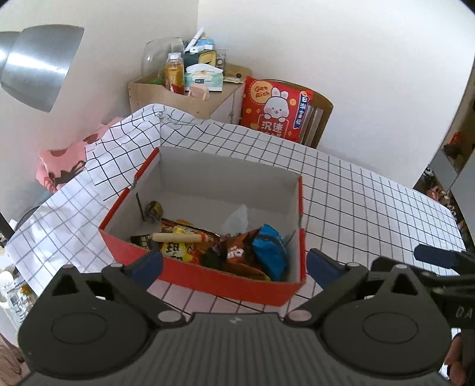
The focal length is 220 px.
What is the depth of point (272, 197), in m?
0.429
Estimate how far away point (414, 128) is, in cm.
94.8
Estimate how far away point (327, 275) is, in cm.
10.8
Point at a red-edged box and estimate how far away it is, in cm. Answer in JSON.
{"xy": [198, 188], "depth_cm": 44.7}
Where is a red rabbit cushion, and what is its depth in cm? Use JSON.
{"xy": [274, 109], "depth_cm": 103.7}
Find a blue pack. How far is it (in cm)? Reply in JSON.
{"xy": [271, 252], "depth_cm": 30.5}
